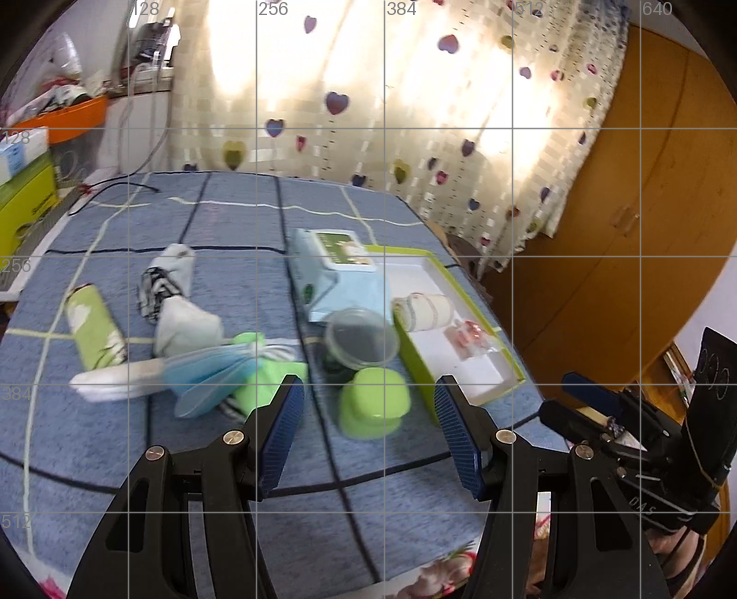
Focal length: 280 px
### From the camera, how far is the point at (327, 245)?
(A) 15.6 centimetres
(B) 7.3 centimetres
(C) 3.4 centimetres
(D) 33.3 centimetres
D

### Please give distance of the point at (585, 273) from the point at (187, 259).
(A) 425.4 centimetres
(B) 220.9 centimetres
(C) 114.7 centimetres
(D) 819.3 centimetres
C

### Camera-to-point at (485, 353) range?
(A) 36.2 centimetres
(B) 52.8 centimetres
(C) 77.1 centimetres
A

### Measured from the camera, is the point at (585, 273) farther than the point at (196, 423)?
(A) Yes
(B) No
A

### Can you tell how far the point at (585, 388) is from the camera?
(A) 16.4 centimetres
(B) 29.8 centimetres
A

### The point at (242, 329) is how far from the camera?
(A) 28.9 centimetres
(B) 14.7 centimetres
A

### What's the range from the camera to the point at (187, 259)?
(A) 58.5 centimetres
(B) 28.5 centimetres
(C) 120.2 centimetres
B

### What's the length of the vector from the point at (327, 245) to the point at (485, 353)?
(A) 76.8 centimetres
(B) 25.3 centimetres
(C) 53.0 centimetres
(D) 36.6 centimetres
B

